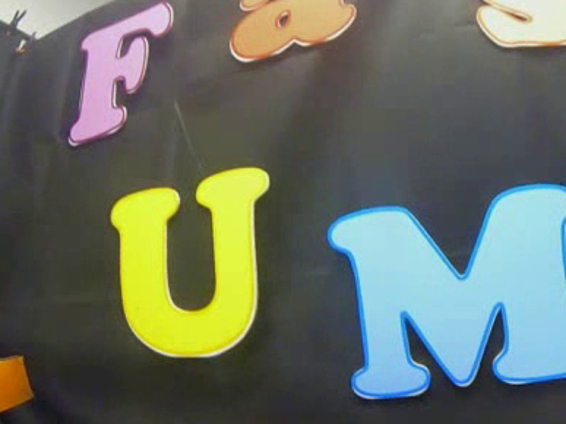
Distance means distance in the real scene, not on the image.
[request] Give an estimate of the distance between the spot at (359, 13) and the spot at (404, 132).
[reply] around 26.9 cm
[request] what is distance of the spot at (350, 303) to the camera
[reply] around 64.1 cm
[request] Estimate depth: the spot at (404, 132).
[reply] around 64.9 cm
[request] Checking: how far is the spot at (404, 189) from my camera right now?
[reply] around 63.4 cm
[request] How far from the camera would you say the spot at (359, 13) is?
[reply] around 72.6 cm
